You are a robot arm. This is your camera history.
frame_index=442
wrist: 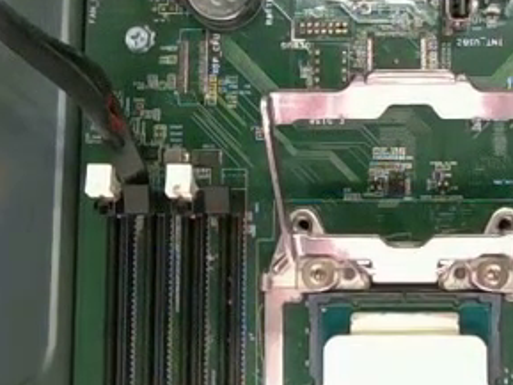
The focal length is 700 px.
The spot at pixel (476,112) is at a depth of one hundred thirty-seven millimetres.
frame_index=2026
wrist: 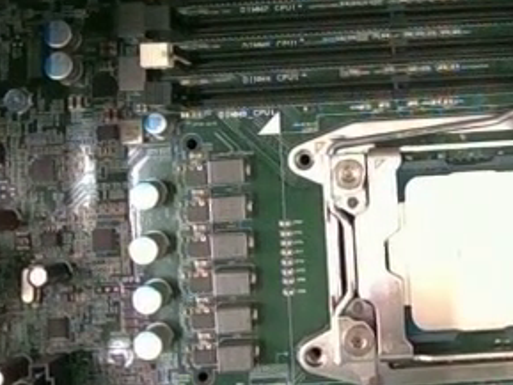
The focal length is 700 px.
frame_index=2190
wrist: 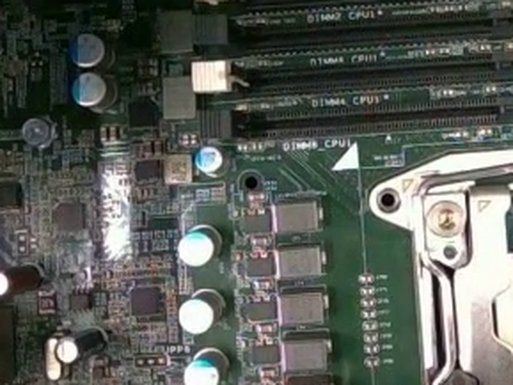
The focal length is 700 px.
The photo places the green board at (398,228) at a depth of one hundred sixty-three millimetres.
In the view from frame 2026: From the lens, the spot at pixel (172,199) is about two hundred nine millimetres away.
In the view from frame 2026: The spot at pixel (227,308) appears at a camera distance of two hundred one millimetres.
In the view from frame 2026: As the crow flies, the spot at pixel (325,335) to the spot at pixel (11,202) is ninety-eight millimetres.
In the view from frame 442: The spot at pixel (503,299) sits one hundred eighty-two millimetres from the camera.
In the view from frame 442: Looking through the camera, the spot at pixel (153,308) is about one hundred ninety-nine millimetres away.
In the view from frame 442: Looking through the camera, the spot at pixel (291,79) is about one hundred ninety-five millimetres away.
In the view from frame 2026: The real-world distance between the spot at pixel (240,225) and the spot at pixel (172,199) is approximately twenty-one millimetres.
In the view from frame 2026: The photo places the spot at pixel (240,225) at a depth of two hundred four millimetres.
